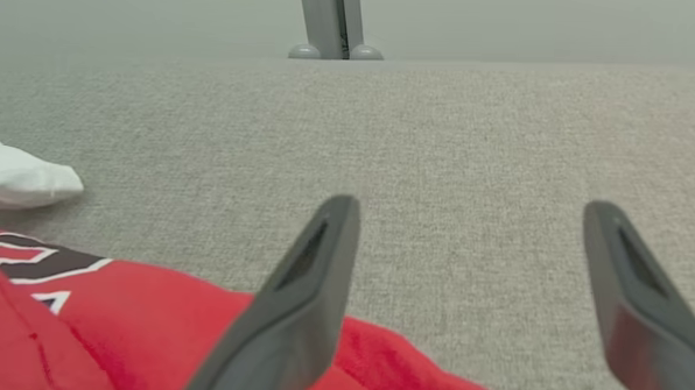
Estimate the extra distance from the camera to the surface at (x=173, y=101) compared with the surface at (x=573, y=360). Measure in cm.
Looks like 16.2cm.
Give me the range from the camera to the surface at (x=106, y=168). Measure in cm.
I'd estimate 28.0cm.
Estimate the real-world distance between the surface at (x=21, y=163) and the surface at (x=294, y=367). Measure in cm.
It comes to 22.2cm.
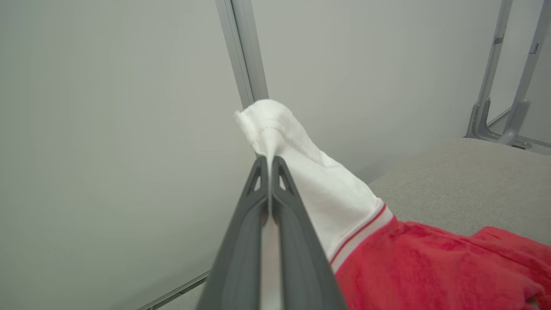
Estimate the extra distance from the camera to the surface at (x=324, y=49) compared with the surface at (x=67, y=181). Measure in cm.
Looks like 12.0cm.
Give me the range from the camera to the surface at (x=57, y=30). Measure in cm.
I'd estimate 24.9cm.
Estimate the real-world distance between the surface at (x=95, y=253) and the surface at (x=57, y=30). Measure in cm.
It comes to 37.0cm.
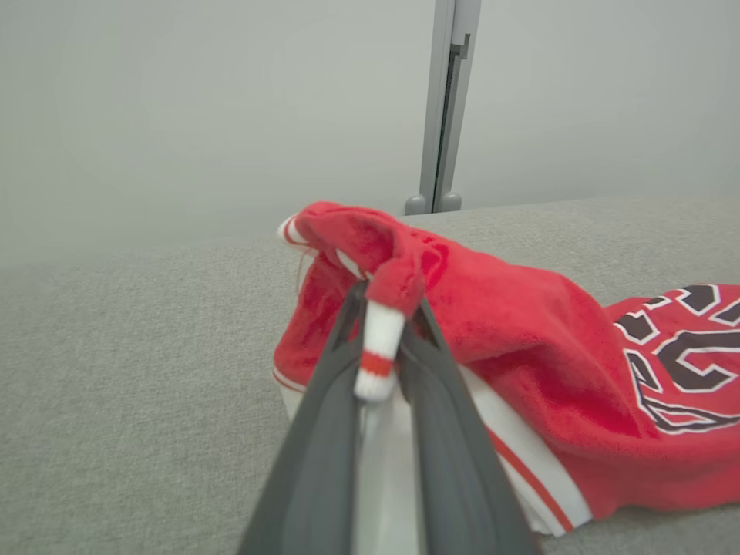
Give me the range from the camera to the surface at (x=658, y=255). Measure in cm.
I'd estimate 32.5cm.
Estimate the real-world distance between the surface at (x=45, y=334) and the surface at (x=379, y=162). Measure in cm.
It comes to 49.8cm.
